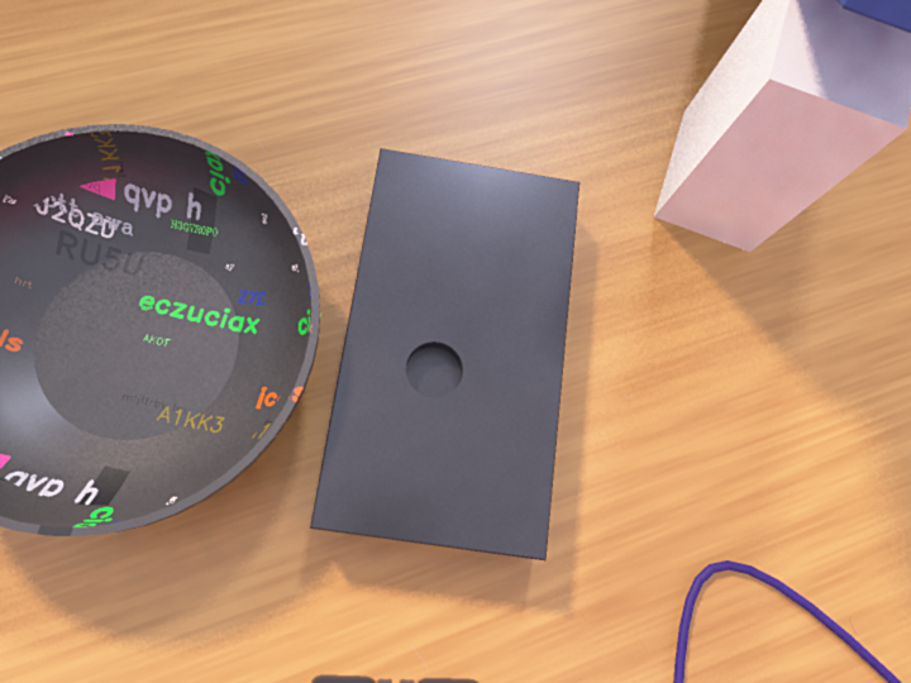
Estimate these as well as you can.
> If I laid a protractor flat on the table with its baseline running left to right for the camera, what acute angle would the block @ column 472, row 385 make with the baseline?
82°.
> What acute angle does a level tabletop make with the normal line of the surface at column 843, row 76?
90°.
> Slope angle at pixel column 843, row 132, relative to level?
90°.
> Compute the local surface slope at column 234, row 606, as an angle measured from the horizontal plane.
0°.
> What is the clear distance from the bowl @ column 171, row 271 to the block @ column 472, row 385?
1.0 centimetres.
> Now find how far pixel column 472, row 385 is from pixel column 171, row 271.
11.4 centimetres.
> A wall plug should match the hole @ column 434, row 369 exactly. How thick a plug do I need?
1.9 centimetres.
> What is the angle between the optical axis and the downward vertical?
17°.
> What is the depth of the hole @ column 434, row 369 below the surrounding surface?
0.7 centimetres.
